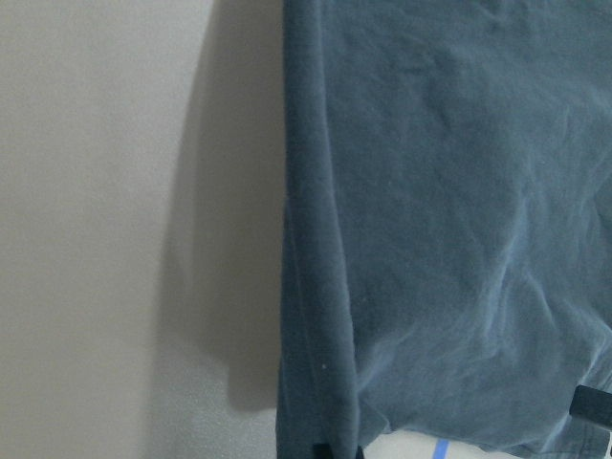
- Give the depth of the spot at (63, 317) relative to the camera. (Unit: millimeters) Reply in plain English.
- The distance from the camera to the spot at (63, 317) comes out to 149 mm.
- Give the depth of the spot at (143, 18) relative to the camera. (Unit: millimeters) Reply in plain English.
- The distance from the camera to the spot at (143, 18) comes out to 153 mm.
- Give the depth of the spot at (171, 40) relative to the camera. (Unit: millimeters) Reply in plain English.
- The distance from the camera to the spot at (171, 40) comes out to 158 mm.
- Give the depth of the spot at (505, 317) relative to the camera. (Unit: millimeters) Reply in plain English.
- The distance from the camera to the spot at (505, 317) comes out to 255 mm.
